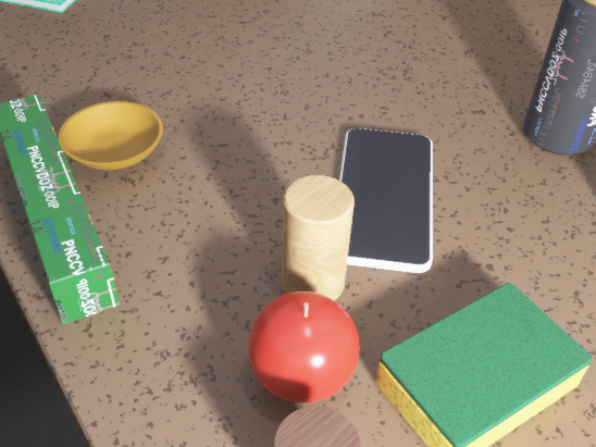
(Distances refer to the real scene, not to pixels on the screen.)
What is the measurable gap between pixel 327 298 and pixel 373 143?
8.59 inches

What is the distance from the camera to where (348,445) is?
35.6 centimetres

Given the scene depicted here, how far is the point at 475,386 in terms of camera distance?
1.359ft

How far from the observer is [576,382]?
44.4 cm

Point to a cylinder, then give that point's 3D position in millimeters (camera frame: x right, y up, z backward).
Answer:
(315, 235), at (11, -8, -440)

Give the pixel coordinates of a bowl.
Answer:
[111, 135]

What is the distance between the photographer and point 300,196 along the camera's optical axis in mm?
448

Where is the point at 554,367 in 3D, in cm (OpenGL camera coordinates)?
(15.3, -8.6, -42.5)

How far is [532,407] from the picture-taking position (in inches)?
16.56

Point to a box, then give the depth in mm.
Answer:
(56, 211), 487 mm

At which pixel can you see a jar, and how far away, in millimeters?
[588, 53], 541 millimeters

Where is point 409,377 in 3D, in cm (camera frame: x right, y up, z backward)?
(6.6, -9.1, -41.7)

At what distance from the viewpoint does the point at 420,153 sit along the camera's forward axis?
0.599 m

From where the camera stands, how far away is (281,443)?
355mm

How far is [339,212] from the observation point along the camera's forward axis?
43.8cm

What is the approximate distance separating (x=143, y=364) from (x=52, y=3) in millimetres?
476
